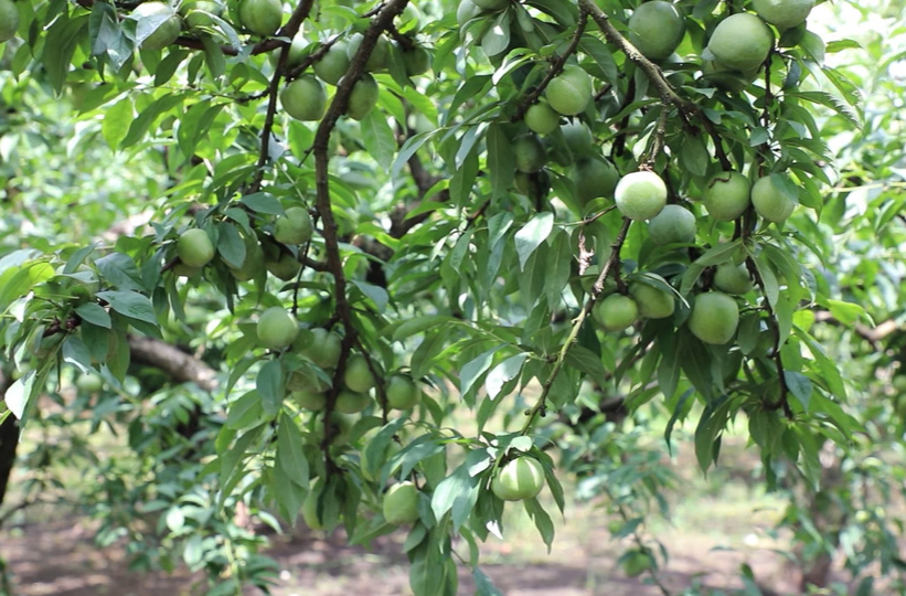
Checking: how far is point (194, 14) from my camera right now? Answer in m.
1.23 metres
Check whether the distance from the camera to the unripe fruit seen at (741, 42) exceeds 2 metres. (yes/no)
no
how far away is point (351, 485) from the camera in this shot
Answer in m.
1.46 metres
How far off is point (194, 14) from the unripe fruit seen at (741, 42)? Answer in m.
0.49 metres
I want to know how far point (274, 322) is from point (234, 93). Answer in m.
0.26 metres
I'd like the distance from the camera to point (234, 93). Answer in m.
1.41 metres
